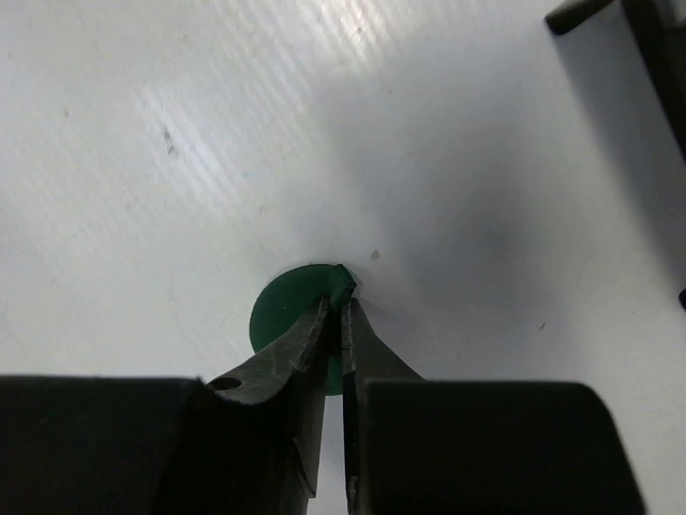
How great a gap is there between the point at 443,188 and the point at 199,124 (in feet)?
0.258

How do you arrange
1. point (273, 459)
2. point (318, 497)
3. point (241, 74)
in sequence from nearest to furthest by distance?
1. point (273, 459)
2. point (241, 74)
3. point (318, 497)

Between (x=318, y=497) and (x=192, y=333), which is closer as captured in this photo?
(x=192, y=333)

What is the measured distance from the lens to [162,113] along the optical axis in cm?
13.0

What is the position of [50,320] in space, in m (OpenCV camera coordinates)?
(-0.120, 0.026, 0.165)

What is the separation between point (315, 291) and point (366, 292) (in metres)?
0.018

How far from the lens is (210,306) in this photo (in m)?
0.155

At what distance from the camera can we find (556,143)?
124 mm

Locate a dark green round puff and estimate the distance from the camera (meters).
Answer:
[281,312], 0.149 meters

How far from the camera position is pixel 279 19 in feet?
0.386

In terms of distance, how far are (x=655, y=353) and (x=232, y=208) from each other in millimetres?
156

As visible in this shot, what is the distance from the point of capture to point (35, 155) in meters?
0.139

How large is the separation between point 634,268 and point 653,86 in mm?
56

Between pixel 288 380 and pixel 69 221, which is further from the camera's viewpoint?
pixel 69 221

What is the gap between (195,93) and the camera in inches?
5.02

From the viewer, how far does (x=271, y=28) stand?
0.119 metres

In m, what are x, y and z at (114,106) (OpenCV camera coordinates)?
(-0.075, -0.046, 0.131)

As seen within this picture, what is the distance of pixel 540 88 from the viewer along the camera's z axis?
11.9 centimetres
